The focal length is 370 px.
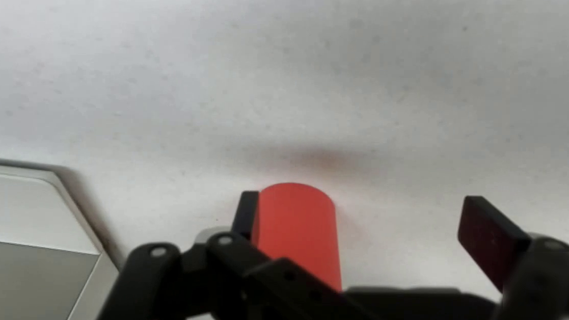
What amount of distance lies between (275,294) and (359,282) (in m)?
0.28

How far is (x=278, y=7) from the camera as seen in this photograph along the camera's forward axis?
16.8 cm

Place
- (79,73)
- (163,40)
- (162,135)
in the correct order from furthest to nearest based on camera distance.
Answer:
(162,135), (79,73), (163,40)

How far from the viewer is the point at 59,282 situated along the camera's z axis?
30.3 centimetres

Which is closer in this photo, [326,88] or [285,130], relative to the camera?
[326,88]

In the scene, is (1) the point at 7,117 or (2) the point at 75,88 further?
(1) the point at 7,117

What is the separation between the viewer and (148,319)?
8.3 cm

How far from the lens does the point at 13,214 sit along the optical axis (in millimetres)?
290

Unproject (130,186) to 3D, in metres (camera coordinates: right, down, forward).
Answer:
(-0.115, 0.020, 0.281)

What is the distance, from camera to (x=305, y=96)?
0.20 metres

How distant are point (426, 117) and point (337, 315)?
151 mm

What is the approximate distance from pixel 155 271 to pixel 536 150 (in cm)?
20.8

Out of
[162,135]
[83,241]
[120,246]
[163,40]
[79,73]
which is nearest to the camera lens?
[163,40]

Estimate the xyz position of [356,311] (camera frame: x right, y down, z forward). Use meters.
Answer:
(0.015, 0.031, 0.076)

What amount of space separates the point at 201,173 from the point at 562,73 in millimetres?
211

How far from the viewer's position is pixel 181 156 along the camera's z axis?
0.25 metres

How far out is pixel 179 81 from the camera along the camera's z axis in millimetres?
205

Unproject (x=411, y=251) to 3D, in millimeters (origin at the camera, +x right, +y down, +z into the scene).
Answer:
(102, 74, 298)

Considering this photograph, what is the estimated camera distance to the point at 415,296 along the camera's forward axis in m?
0.09

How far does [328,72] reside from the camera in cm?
18.8

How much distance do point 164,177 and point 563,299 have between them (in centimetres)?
23.7

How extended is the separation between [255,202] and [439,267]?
0.751 feet

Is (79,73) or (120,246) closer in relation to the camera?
(79,73)
